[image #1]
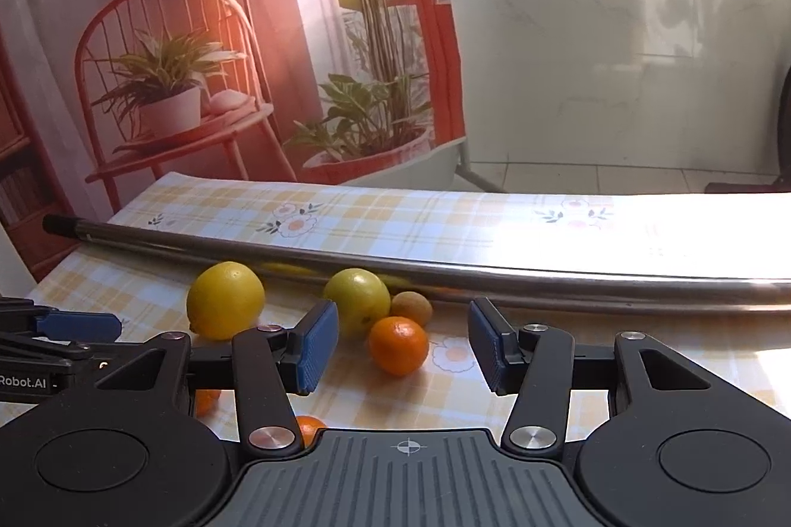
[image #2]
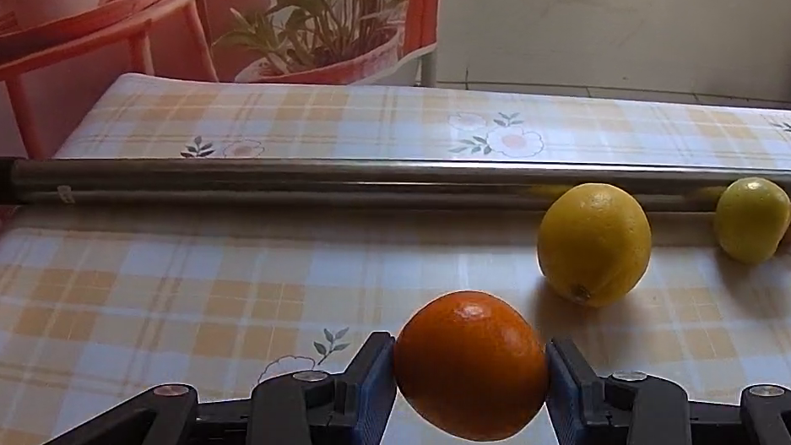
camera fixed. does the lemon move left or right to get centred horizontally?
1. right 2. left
2

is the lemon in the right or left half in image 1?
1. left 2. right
1

